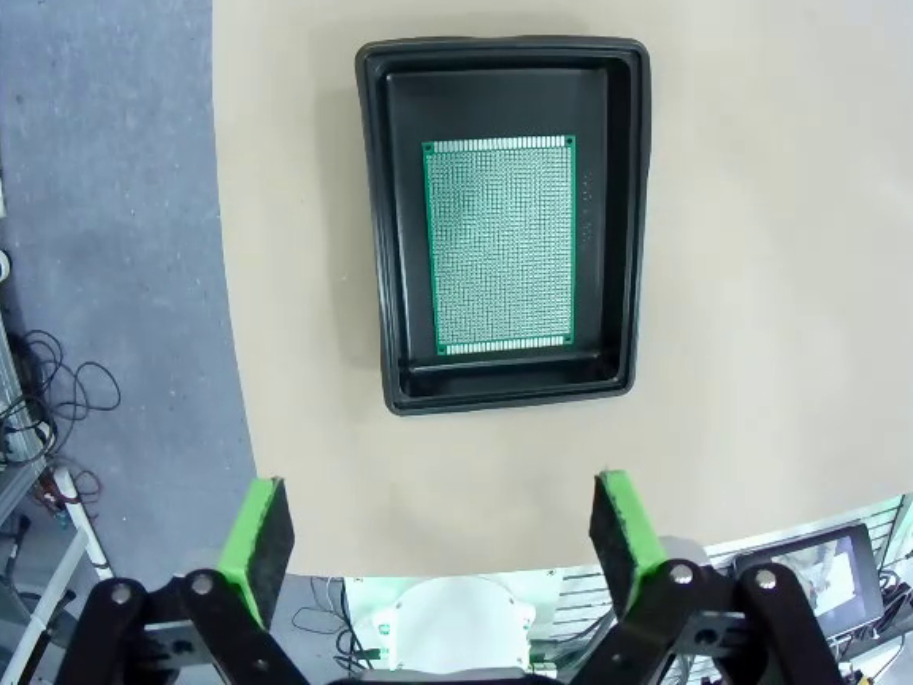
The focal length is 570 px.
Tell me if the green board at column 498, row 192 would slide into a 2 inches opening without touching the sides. No.
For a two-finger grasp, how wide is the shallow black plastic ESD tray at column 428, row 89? Approximately 5 inches.
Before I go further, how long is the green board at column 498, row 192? That's around 5 inches.
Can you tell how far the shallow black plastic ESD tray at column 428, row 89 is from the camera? 11 inches, roughly.
